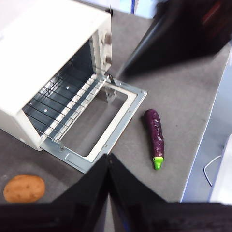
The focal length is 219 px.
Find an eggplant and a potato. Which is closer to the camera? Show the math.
Eggplant: at (155, 137), depth ≈ 57.1 cm
Potato: at (24, 189), depth ≈ 49.8 cm
Depths: 49.8 < 57.1
Closer: potato
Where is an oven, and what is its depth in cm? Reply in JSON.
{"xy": [32, 73], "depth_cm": 46.8}
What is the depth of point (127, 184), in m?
0.09
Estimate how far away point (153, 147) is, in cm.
56.8
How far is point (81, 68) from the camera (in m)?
0.71
